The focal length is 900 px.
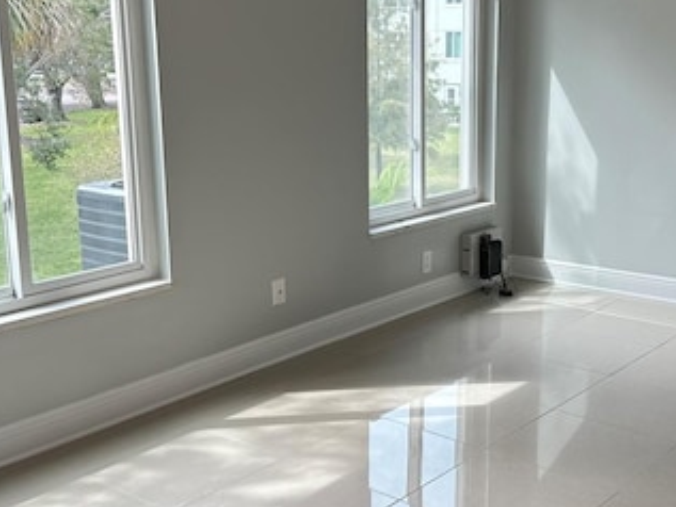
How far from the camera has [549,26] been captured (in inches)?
204

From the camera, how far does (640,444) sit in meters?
3.28

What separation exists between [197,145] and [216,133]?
114 mm

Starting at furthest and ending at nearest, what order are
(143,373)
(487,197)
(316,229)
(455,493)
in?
(487,197) → (316,229) → (143,373) → (455,493)

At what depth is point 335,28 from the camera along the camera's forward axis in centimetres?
420

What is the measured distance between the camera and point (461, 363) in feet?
13.6

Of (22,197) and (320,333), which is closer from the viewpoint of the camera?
(22,197)

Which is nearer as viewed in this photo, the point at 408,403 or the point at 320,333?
the point at 408,403

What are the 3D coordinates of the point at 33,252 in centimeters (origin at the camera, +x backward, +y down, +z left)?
(-332, -1, 111)

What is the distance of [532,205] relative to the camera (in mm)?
5483

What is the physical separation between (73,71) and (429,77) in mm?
2237

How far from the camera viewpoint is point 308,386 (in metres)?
3.88

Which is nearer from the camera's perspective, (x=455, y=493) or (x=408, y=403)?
(x=455, y=493)

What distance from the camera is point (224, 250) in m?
3.87

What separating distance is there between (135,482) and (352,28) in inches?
92.2

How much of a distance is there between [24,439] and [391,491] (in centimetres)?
133

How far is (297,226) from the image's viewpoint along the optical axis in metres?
4.19

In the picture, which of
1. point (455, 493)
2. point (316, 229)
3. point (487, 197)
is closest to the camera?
point (455, 493)

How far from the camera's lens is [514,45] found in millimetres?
5316

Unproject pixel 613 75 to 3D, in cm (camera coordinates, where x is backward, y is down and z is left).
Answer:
(-498, -99, -153)

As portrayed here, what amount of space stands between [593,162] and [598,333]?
114cm

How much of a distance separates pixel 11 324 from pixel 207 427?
825mm

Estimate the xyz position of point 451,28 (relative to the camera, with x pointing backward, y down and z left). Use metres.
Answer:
(-5.04, -1.27, -0.64)
